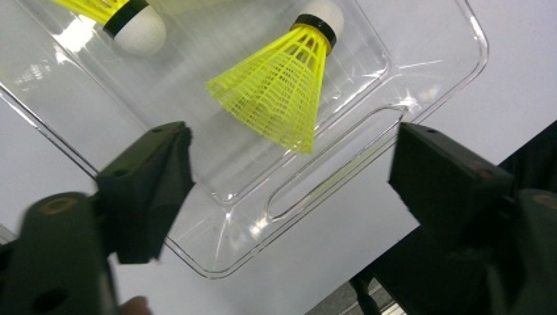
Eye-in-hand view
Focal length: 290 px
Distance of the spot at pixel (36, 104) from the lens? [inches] 6.7 inches.
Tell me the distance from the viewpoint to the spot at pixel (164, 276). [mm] 211 millimeters.
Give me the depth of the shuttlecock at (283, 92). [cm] 15.3 centimeters.
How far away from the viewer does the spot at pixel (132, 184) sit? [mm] 70 millimeters.
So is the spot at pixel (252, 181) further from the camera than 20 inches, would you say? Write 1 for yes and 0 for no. 0
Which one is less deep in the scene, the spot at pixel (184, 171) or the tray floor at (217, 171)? The spot at pixel (184, 171).
